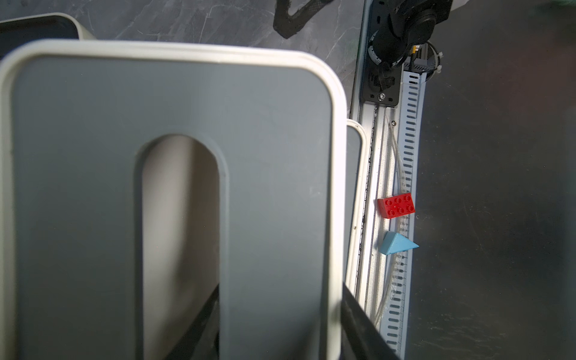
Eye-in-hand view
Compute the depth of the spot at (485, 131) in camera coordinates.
0.385 metres
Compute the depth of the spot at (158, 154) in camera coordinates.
0.080 metres
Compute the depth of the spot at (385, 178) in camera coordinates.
0.369 metres
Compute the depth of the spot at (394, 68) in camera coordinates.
0.376 metres
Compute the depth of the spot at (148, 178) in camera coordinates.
0.078 metres
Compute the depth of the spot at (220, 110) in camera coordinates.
0.073 metres
